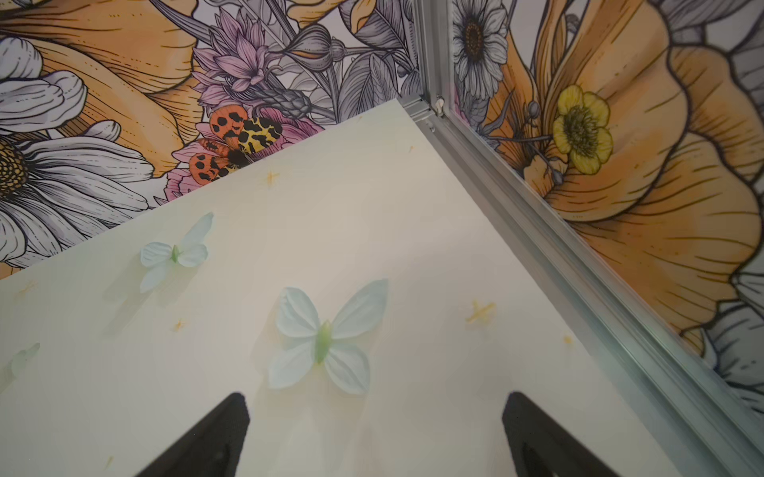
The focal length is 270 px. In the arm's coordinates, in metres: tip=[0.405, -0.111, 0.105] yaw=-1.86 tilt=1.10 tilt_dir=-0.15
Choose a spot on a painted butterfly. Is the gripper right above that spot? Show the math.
Painted butterfly: pixel (322, 339)
Where the gripper would land: (419, 420)
Gap right in the picture ≈ -0.076 m
Gap up in the picture ≈ 0.055 m
Picture right, in the arm's axes = (cos(yaw), sin(yaw)) = (cos(-1.86), sin(-1.86)) = (-0.285, -0.958)
Picture up, in the arm's axes = (-sin(yaw), cos(yaw)) = (0.958, -0.285)
Move = gap right · picture right + gap up · picture up = -0.076 · (-0.285, -0.958) + 0.055 · (0.958, -0.285) = (0.074, 0.057) m
Goal = tip + move = (0.405, -0.111) + (0.074, 0.057) = (0.479, -0.054) m
Length of the move = √(0.074² + 0.057²) = 0.093 m
Lined up (within 0.02 m)? 0.093 ≥ 0.02, so no
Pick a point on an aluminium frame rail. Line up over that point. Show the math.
Aluminium frame rail: pixel (578, 268)
Where the gripper would land: (419, 420)
Gap right in the picture ≈ 0.137 m
Gap up in the picture ≈ 0.101 m
Picture right, in the arm's axes = (cos(yaw), sin(yaw)) = (cos(-1.86), sin(-1.86)) = (-0.285, -0.958)
Picture up, in the arm's axes = (-sin(yaw), cos(yaw)) = (0.958, -0.285)
Move = gap right · picture right + gap up · picture up = 0.137 · (-0.285, -0.958) + 0.101 · (0.958, -0.285) = (0.058, -0.160) m
Goal = tip + move = (0.405, -0.111) + (0.058, -0.160) = (0.463, -0.271) m
Length of the move = √(0.058² + (-0.160)²) = 0.170 m
Lined up already (within 0.02 m)? 0.170 ≥ 0.02, so no
